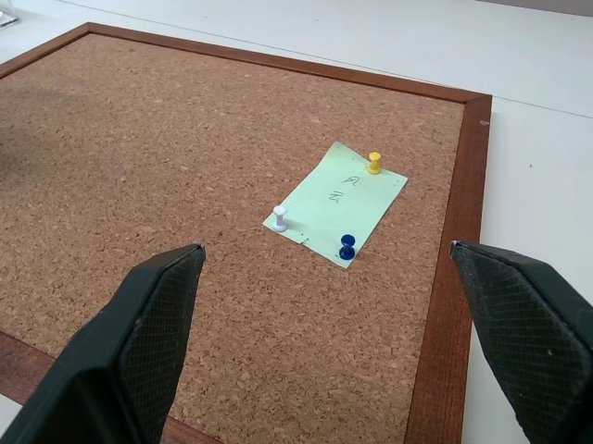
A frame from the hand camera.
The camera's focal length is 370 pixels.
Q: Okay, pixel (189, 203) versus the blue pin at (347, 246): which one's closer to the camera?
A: the blue pin at (347, 246)
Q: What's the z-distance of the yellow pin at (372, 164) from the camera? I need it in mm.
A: 213 millimetres
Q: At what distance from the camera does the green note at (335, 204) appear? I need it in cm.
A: 19.9 centimetres
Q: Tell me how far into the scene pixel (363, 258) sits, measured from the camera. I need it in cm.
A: 17.7 centimetres
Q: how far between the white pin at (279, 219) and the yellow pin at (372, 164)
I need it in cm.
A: 6.9 centimetres
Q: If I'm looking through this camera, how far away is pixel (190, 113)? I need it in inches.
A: 10.3 inches
